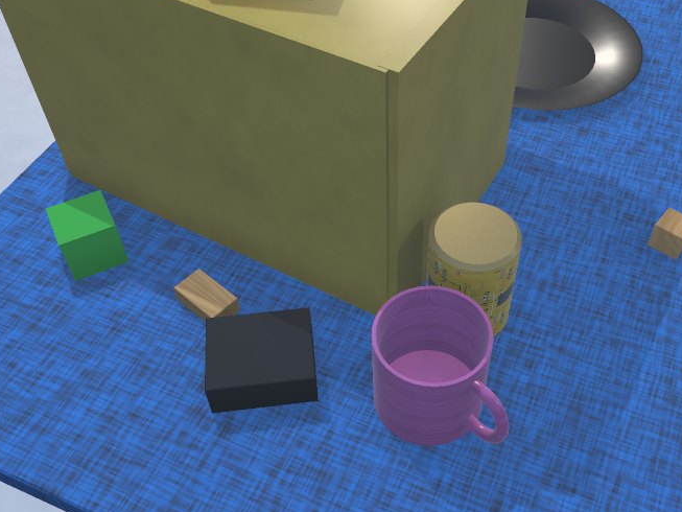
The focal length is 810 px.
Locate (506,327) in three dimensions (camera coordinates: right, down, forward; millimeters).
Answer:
(146, 64, 710)

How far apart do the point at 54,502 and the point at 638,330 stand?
50.4 centimetres

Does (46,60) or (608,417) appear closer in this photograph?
(608,417)

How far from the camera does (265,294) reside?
74.7cm

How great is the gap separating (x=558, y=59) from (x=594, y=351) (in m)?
0.41

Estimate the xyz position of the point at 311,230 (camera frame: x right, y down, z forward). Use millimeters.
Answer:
(-25, -22, 686)

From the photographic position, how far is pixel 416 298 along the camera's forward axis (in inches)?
25.02

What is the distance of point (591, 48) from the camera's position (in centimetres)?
95.9

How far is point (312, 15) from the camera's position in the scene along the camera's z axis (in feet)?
1.83

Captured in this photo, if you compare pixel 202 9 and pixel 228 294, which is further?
pixel 228 294

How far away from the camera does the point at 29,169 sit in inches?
34.21

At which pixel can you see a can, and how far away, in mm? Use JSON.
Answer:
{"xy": [476, 256], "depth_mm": 621}

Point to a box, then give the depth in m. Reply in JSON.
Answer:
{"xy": [260, 361], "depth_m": 0.657}

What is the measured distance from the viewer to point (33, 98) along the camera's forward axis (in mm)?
2325

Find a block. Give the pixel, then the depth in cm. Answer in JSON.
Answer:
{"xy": [206, 297], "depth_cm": 72.5}

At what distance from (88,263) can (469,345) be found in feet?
1.18

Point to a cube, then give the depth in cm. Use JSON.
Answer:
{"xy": [87, 235], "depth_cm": 73.6}

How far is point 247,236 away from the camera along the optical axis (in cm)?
75.1

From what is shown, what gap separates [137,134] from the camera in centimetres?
73.1

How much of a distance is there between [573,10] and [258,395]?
651 mm
